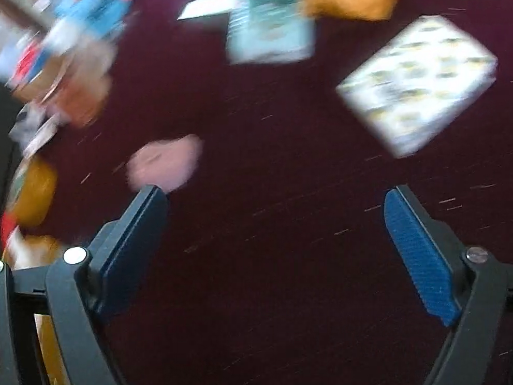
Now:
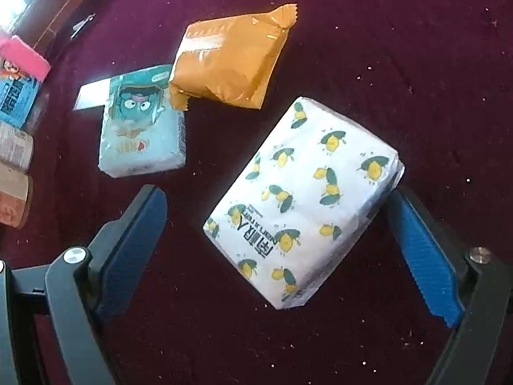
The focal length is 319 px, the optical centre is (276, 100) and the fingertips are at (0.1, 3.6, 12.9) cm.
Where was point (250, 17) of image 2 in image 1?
out of view
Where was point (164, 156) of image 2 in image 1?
[296, 46]
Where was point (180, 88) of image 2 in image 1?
[311, 2]
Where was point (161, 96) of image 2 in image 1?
[291, 6]
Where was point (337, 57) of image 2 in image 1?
out of view
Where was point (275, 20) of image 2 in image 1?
out of view
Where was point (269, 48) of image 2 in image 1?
out of view
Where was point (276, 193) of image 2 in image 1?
[408, 67]
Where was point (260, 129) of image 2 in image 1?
[383, 33]
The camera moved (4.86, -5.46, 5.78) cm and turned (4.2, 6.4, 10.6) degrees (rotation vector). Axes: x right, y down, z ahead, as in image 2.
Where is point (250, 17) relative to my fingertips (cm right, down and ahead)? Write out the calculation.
In image 1: out of view, so can't triangulate
Depth: about 17.7 cm
Right of the camera = (x - centre x) * depth / focal length = (250 - 276) * 17.7 / 319 = -1.4 cm
Down from the camera = (y - centre y) * depth / focal length = (17 - 100) * 17.7 / 319 = -4.6 cm
From the fingertips = (right, down, depth) - fingertips = (-1.4, -4.6, 17.7) - (0.1, 3.6, 12.9) = (-1.5, -8.2, 4.8) cm
Would closing now pinch that exact spot? no
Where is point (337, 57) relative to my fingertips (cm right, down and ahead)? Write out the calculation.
In image 1: out of view, so can't triangulate
Depth: about 16.4 cm
Right of the camera = (x - centre x) * depth / focal length = (337 - 276) * 16.4 / 319 = 3.1 cm
Down from the camera = (y - centre y) * depth / focal length = (57 - 100) * 16.4 / 319 = -2.2 cm
From the fingertips = (right, down, depth) - fingertips = (3.1, -2.2, 16.4) - (0.1, 3.6, 12.9) = (3.0, -5.8, 3.5) cm
Would closing now pinch that exact spot? no
